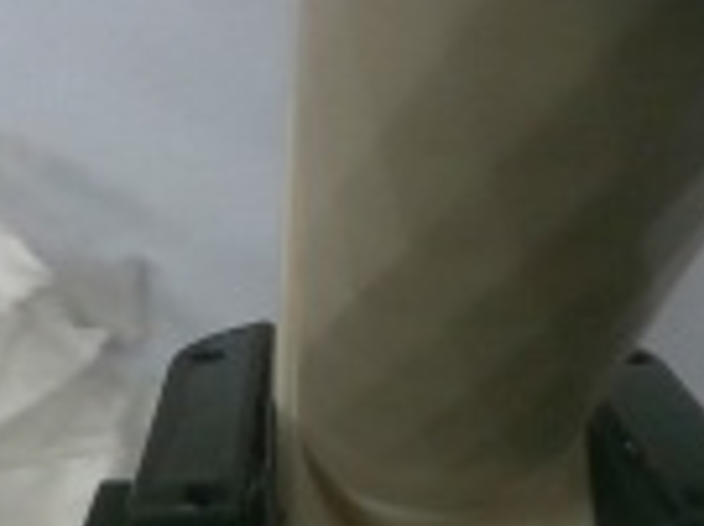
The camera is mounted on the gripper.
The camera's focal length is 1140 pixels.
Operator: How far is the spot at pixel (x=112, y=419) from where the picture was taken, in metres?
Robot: 0.176 m
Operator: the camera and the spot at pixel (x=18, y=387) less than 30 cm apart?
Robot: Yes
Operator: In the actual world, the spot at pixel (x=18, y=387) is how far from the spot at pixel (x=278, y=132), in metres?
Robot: 0.075 m
